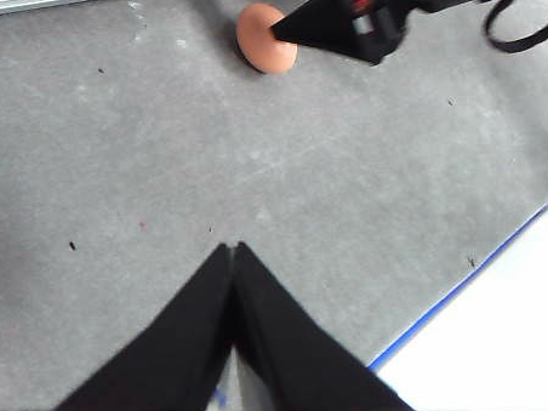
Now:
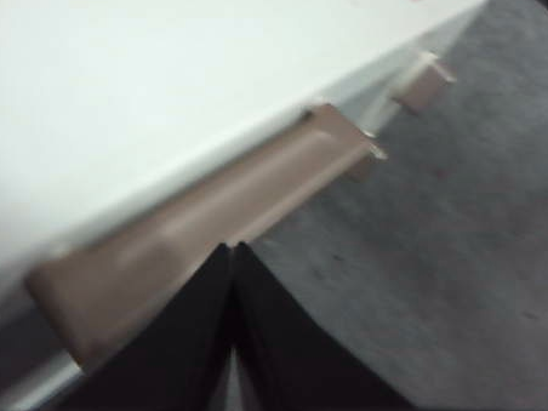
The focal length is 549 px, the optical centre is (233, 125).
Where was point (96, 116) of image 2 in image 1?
out of view
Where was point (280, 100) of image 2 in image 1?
out of view
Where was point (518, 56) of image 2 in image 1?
out of view
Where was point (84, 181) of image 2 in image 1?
out of view
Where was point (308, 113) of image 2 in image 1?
out of view
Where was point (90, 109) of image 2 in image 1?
out of view
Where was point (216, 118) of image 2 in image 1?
out of view
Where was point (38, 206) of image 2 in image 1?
out of view
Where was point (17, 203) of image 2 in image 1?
out of view
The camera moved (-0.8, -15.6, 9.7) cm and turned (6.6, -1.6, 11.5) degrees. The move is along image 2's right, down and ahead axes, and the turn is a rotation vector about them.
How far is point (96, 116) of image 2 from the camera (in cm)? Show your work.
In image 1: out of view, so can't triangulate
Depth by eye ≈ 16.5 cm
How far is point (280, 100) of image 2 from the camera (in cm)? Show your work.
In image 1: out of view, so can't triangulate
Depth by eye ≈ 19.7 cm
